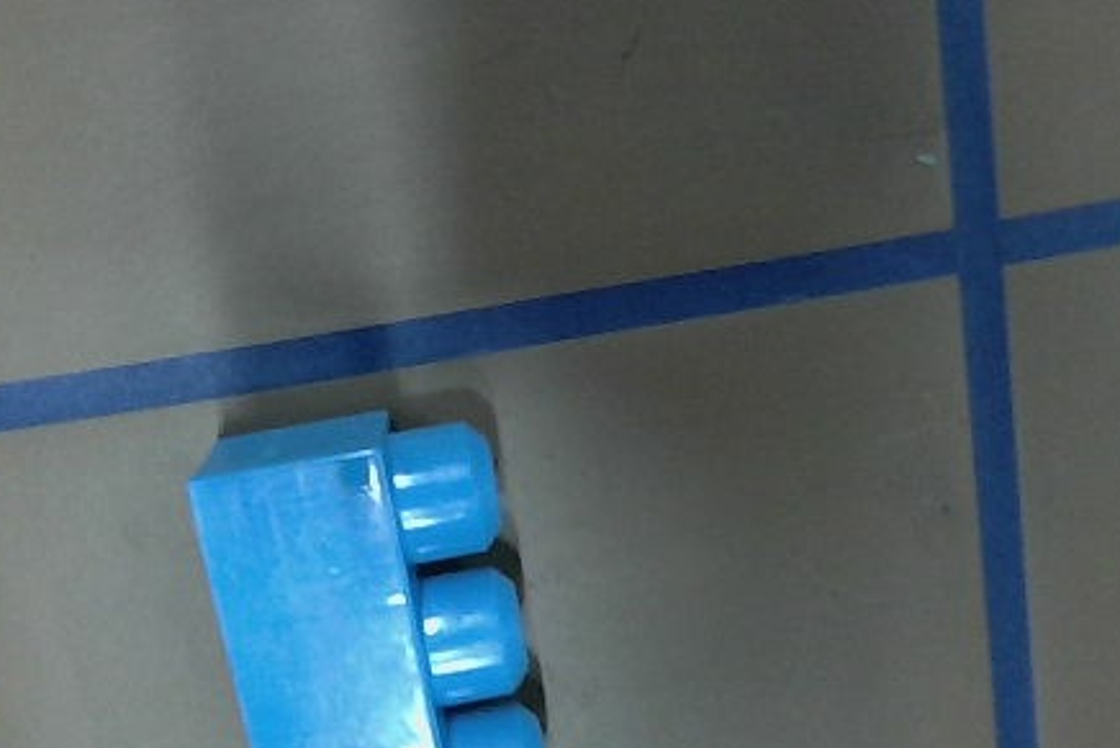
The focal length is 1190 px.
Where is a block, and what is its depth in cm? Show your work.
Location: (376, 674)
Edge pixels: (233, 681), (521, 626)
Span in pixels = √((521 - 233)² + (681 - 626)²) = 293 px
Actual span ≈ 5.6 cm
Depth = focal length × actual span / span in pixels = 1190 × 5.6 / 293 = 22.7 cm
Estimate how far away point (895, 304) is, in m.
0.253
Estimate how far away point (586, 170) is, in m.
0.242
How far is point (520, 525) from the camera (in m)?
0.259
